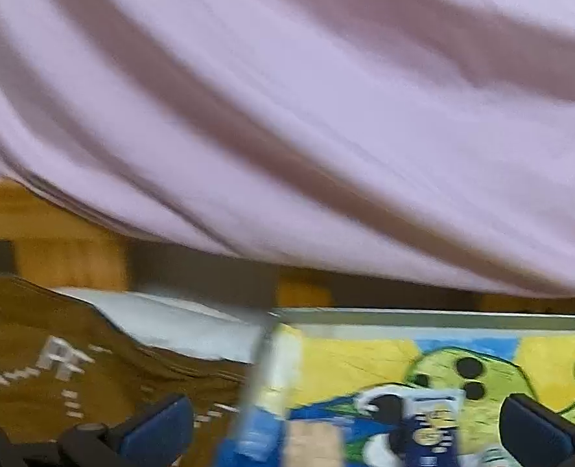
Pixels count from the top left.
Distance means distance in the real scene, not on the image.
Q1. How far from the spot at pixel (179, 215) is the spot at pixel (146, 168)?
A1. 4.6 cm

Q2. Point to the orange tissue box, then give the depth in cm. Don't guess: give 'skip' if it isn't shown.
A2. skip

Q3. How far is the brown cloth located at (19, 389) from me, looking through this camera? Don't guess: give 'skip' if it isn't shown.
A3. 29.2 cm

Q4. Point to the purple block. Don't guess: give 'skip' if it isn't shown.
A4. skip

